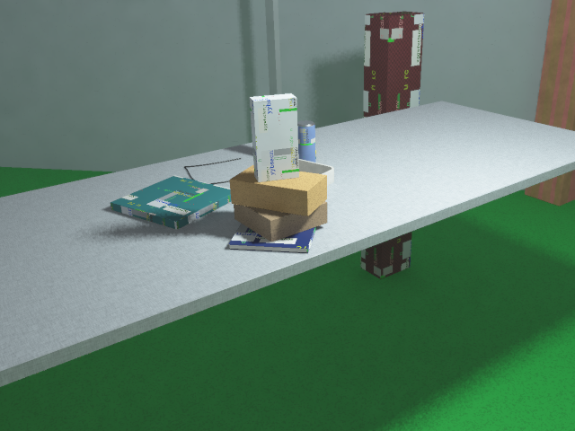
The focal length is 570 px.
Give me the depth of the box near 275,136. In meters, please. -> 1.18 m.
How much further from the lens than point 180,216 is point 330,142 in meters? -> 0.55 m.
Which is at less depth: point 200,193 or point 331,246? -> Point 331,246.
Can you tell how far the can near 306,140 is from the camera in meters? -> 1.58 m.
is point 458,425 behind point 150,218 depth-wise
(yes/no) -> Yes.
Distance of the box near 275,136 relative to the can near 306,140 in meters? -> 0.40 m.
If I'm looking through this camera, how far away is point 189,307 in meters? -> 1.03 m.
